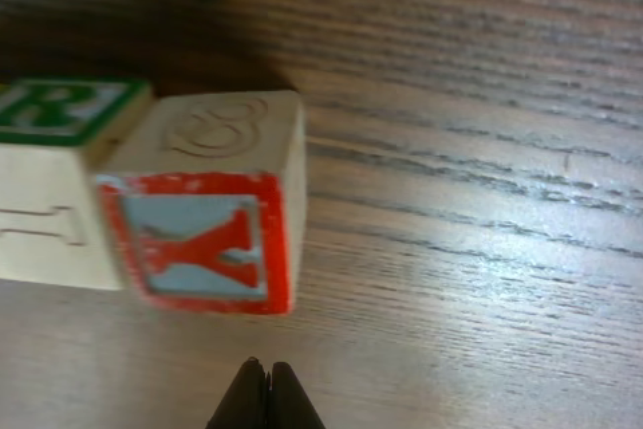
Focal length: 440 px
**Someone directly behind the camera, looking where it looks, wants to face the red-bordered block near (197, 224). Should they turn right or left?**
left

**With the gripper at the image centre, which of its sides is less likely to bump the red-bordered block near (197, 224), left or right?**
right

